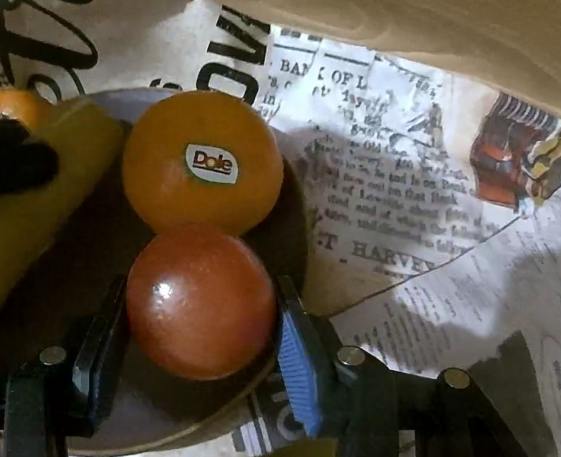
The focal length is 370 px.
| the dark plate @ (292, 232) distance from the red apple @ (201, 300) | 75 mm. |
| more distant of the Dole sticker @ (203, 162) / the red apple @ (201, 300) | The Dole sticker. |
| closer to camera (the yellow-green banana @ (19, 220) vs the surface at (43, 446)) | The surface at (43, 446). |
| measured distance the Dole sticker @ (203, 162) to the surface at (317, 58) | 157 mm. |
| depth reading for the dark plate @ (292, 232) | 158 mm. |
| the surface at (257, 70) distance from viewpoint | 230 mm. |
